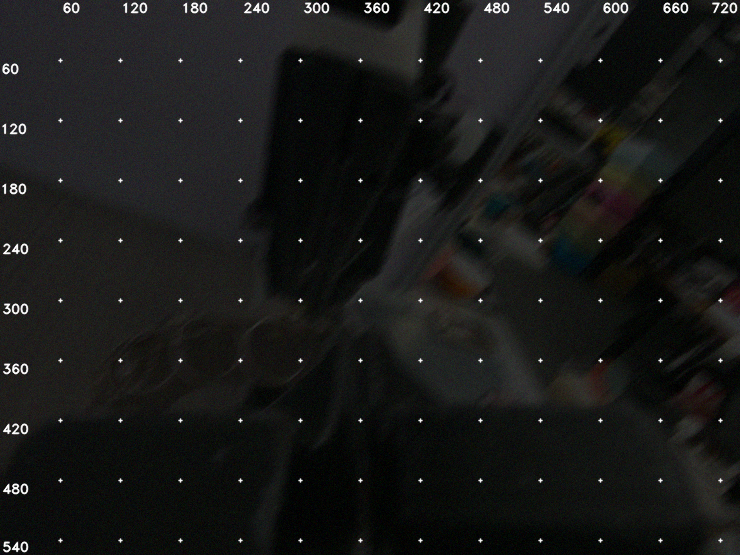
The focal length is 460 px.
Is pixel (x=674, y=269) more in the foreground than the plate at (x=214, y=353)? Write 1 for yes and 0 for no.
0
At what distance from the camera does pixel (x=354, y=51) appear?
Roughly 19.0cm.
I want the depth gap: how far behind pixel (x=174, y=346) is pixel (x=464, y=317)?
Roughly 82.0cm.
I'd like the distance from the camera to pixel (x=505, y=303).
Roughly 328.3cm.
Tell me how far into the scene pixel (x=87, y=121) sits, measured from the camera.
Roughly 66.0cm.
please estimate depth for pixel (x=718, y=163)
Roughly 410.8cm.
